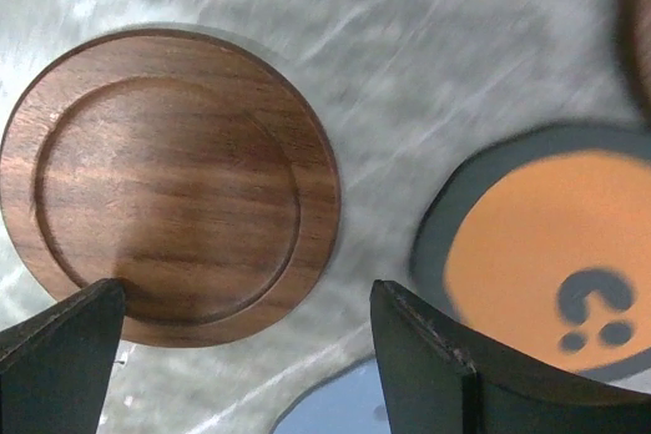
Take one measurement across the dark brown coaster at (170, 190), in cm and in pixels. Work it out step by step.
Physical size ≈ 9.0 cm
Edge pixels: (21, 98), (320, 274)
Apparent size = √((320 - 21)² + (274 - 98)²) = 347 px
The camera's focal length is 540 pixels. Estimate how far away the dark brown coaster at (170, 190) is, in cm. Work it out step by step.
Depth = focal length × physical size / apparent size = 540 × 9.0 / 347 = 14.0 cm
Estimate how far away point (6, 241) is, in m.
0.155
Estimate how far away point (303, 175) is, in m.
0.139
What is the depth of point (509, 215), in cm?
14.4
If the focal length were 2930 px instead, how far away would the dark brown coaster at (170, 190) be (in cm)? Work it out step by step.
Depth = focal length × physical size / apparent size = 2930 × 9.0 / 347 = 76.0 cm
